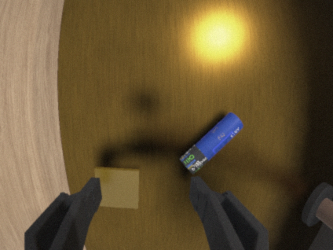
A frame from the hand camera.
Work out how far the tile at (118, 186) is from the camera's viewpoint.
16.6cm
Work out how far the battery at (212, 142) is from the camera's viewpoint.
15.7cm
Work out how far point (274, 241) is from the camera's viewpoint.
22.3cm
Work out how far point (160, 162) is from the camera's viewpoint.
17.4cm
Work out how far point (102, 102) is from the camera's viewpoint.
15.9cm
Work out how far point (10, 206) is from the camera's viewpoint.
78.4cm
